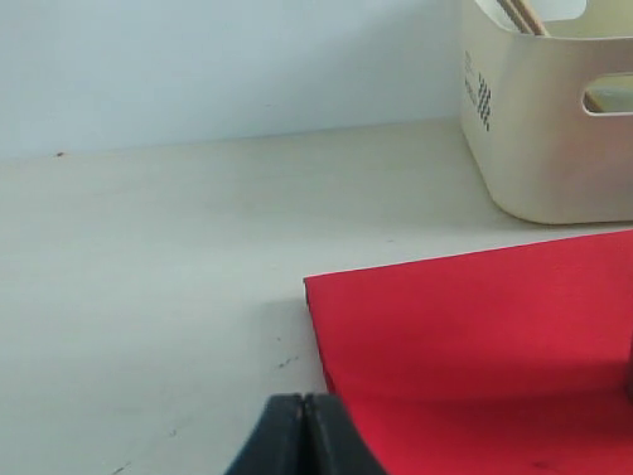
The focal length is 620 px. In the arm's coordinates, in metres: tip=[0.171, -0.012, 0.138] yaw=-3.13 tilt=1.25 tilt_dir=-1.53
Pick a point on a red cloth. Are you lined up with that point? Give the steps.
Red cloth: pixel (474, 366)
Going straight down, the gripper lands: below the picture
Gap right in the picture ≈ 0.082 m
Gap up in the picture ≈ 0.165 m
Picture right, in the arm's axes = (cos(yaw), sin(yaw)) = (cos(-3.13), sin(-3.13)) = (-1.000, -0.012)
Picture up, in the arm's axes = (-sin(yaw), cos(yaw)) = (0.012, -1.000)
Move = gap right × picture right + gap up × picture up = 0.082 × (-1.000, -0.012) + 0.165 × (0.012, -1.000) = (-0.080, -0.166) m
New position = tip + move = (0.171, -0.012) + (-0.080, -0.166) = (0.091, -0.178) m
Length of the move = √((-0.080)² + (-0.166)²) = 0.184 m
Lined up (within 0.02 m)? 0.184 ≥ 0.02, so no
